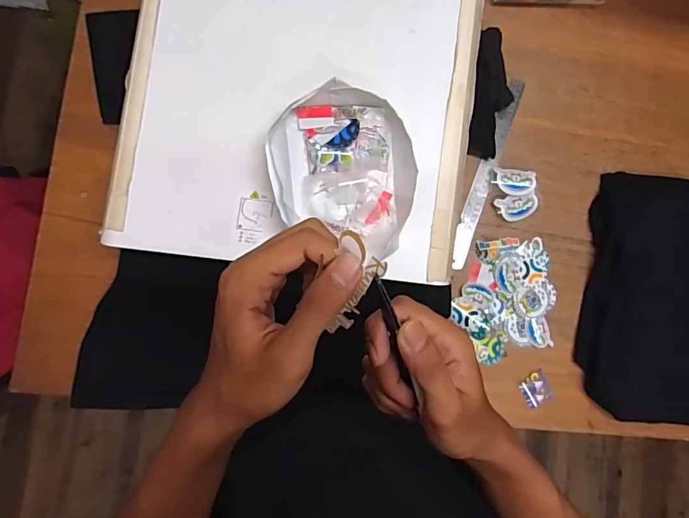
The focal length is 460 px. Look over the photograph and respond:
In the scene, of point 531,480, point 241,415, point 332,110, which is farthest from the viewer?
point 332,110

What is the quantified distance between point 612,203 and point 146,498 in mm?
679

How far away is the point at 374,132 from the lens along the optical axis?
525mm

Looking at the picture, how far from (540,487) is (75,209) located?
0.672 metres

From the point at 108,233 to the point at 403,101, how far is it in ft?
1.211

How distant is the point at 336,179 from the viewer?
0.514 m

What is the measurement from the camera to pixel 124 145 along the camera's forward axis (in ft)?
1.754

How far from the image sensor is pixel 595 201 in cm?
70.0

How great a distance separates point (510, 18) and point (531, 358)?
1.813 feet

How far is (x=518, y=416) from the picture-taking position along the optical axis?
2.315 feet

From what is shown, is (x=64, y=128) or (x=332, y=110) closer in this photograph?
(x=332, y=110)

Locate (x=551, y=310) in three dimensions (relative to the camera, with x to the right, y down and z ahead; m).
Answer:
(0.337, 0.083, 0.717)

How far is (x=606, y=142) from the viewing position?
0.709 meters

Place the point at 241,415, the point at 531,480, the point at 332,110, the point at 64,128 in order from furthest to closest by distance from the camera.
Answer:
1. the point at 64,128
2. the point at 332,110
3. the point at 531,480
4. the point at 241,415

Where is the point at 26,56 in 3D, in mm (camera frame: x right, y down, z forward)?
(-1008, -650, 1521)

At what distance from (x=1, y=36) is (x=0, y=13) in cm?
7.2

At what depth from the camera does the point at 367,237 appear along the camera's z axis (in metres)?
0.526

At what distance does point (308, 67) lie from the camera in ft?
1.724

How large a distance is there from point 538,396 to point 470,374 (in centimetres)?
48.4

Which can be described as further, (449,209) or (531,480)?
(449,209)

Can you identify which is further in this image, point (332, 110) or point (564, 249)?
point (564, 249)

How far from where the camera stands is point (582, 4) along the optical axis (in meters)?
0.700

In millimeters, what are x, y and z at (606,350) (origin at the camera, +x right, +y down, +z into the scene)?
(408, 142, 684)
